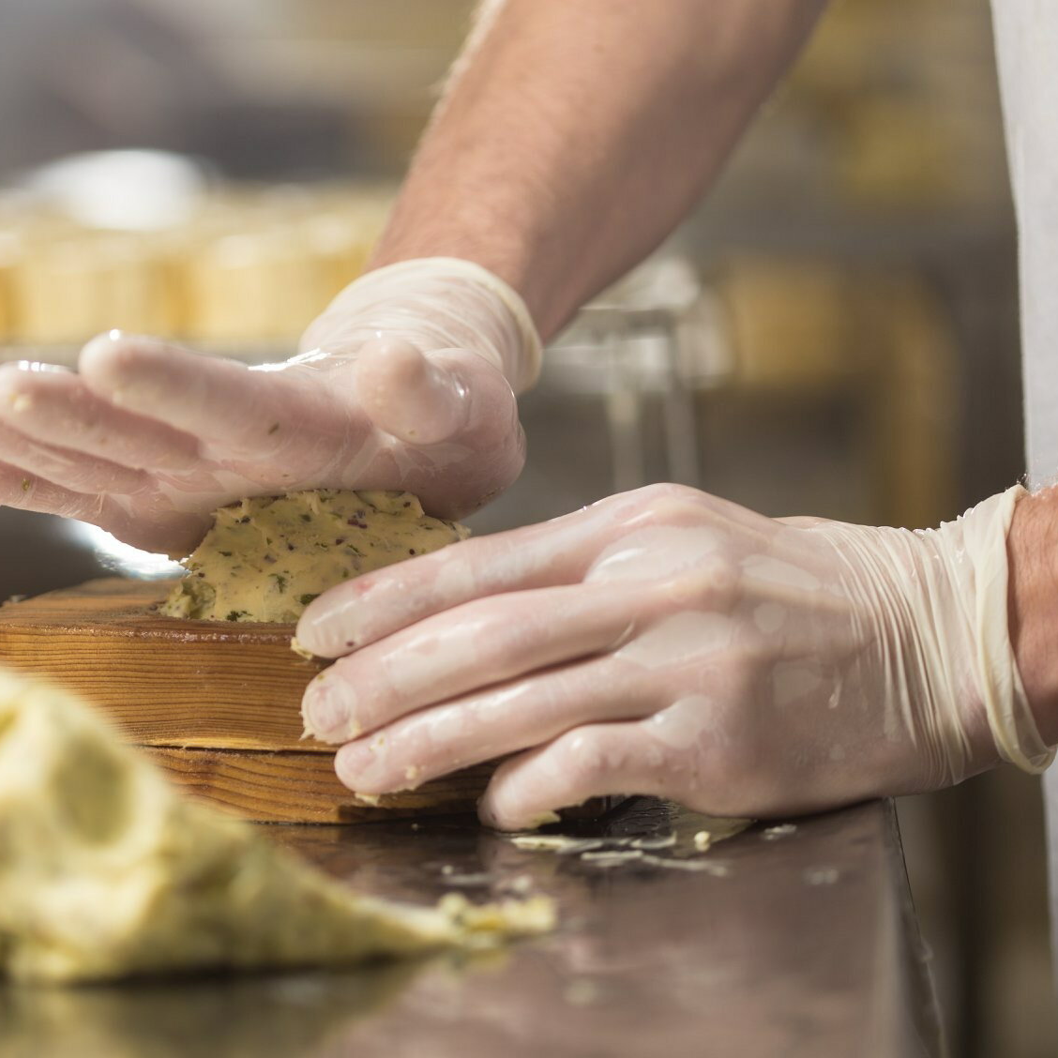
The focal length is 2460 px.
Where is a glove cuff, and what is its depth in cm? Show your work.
Pixel: (995, 627)
Opposite edges: (978, 505), (1018, 767)
Size in pixels = √((1018 − 978)² + (767 − 505)²) = 265 px
Actual size ≈ 7.0 cm
Depth = focal length × actual size ÷ size in pixels = 2460 × 7.0 ÷ 265 = 65.0 cm
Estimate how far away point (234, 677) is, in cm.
65.9
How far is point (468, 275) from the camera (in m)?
0.808
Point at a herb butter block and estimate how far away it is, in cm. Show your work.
Pixel: (298, 552)
Opposite edges: (165, 602), (468, 529)
Size in pixels = √((468 − 165)² + (602 − 529)²) = 312 px
Actual size ≈ 8.7 cm
Depth = focal length × actual size ÷ size in pixels = 2460 × 8.7 ÷ 312 = 68.6 cm
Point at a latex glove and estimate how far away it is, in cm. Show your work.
Pixel: (675, 659)
Opposite edges: (310, 686), (1008, 653)
Size in pixels = √((1008 − 310)² + (686 − 653)²) = 699 px
Actual size ≈ 17.9 cm
Depth = focal length × actual size ÷ size in pixels = 2460 × 17.9 ÷ 699 = 63.0 cm
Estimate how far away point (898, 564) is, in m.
0.650
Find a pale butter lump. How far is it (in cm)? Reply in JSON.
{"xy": [27, 840], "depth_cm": 50.8}
